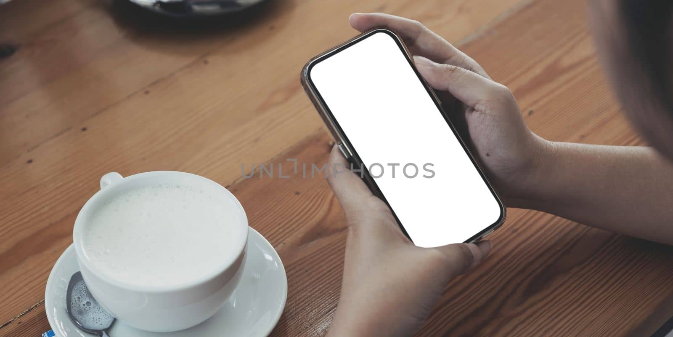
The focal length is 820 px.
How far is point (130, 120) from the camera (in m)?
0.662
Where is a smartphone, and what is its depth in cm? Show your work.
Pixel: (402, 140)
Edges: (335, 49), (476, 241)
Size in pixels = sqrt((476 - 335)^2 + (241 - 49)^2) = 238 px
Physical size: about 16.8 cm
Depth = focal length * physical size / size in pixels = 820 * 16.8 / 238 = 57.9 cm
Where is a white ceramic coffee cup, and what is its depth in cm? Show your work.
Pixel: (157, 296)
Edges: (91, 197), (210, 315)
Size in pixels = sqrt((210 - 91)^2 + (315 - 197)^2) = 168 px
Physical size: about 9.8 cm
Depth = focal length * physical size / size in pixels = 820 * 9.8 / 168 = 47.8 cm
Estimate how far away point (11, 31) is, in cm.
72.6
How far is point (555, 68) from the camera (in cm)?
73.5
